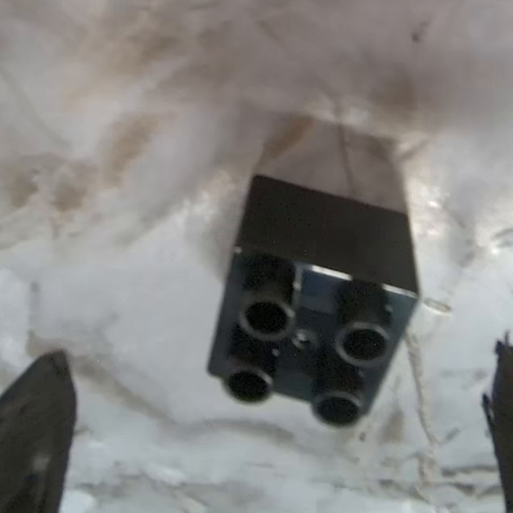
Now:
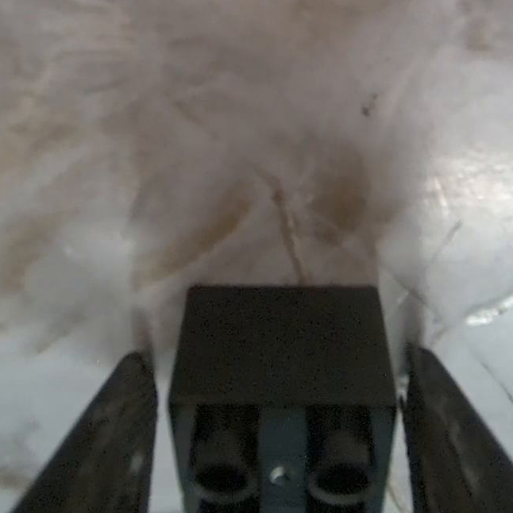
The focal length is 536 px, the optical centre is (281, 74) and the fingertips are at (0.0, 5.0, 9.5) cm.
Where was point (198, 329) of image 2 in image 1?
[258, 202]
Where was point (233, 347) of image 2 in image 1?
[284, 219]
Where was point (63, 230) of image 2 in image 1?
[160, 131]
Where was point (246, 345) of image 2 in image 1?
[296, 220]
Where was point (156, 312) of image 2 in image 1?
[227, 208]
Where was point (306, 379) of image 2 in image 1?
[343, 254]
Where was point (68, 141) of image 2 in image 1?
[172, 51]
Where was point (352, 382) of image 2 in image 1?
[383, 267]
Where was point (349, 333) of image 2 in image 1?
[385, 231]
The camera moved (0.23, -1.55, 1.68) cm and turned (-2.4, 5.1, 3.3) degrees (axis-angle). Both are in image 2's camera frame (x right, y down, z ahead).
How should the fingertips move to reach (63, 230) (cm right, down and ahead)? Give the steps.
Match in image 1: (160, 131)
Lens distortion: small
Corrected for the turn = (160, 131) rotated by (2.4, -5.1, -3.3) degrees = (112, 118)
Disparity in y = 118 - 230 = -112 px
Pixels from centre = 118 - 74 = 44 px
Depth = (focal length × move down - pixels from centre × move ahead) / disparity = (536 × (-1.55) - 44 × 1.68) / (-112) = (-830.8 - 73.92) / (-112) = -904.72 / (-112) = 8.1 cm
Right of the camera ≈ -3.3 cm
Down from the camera ≈ 2.2 cm
Offset = (right, down, depth) - fingertips = (-3.3, 2.2, 8.1) - (0.0, 5.0, 9.5) = (-3.3, -2.8, -1.4) cm
Between the fingers? no
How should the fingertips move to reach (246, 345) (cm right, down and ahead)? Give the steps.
Match in image 1: (296, 220)
Lens distortion: small
Corrected for the turn = (296, 220) rotated by (2.4, -5.1, -3.3) degrees = (256, 197)
Disparity in y = 197 - 345 = -148 px
Pixels from centre = 197 - 74 = 123 px
Depth = (focal length × move down - pixels from centre × move ahead) / disparity = (536 × (-1.55) - 123 × 1.68) / (-148) = (-830.8 - 206.64) / (-148) = -1037.44 / (-148) = 7.0 cm
Right of the camera ≈ -0.5 cm
Down from the camera ≈ 3.3 cm
Offset = (right, down, depth) - fingertips = (-0.5, 3.3, 7.0) - (0.0, 5.0, 9.5) = (-0.5, -1.7, -2.5) cm
Between the fingers? no
